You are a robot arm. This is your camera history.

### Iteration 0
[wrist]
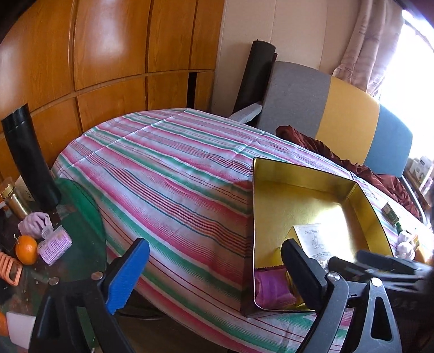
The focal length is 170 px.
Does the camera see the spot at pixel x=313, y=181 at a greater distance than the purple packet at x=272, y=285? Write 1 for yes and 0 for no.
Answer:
1

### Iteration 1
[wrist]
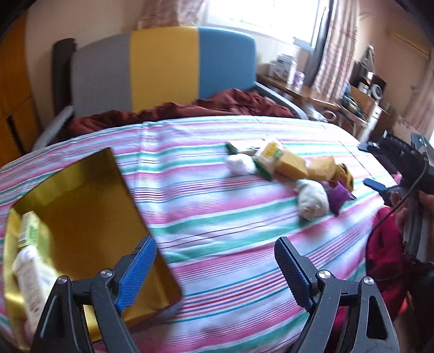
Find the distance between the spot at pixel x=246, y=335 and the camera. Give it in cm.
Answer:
12.9 cm.
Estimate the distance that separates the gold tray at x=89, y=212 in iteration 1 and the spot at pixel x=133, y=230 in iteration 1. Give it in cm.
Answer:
9.3 cm.
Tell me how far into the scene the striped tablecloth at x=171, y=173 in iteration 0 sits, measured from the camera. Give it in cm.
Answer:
34.5 cm.
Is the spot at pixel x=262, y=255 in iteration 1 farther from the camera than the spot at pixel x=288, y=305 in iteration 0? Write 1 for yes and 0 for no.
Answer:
1
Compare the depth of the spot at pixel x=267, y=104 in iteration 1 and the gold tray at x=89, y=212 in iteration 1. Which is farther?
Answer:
The spot at pixel x=267, y=104 in iteration 1.
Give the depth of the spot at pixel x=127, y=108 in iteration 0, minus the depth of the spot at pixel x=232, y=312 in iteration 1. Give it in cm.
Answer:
55.2 cm.
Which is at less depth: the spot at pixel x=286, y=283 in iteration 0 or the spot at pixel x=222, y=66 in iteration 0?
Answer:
The spot at pixel x=286, y=283 in iteration 0.
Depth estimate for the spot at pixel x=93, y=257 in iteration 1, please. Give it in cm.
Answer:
17.5 cm.
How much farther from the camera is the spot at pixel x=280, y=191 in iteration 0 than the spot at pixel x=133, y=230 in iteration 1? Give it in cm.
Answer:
11.8 cm.
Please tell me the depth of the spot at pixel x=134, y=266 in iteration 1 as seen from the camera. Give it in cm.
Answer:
7.5 cm.
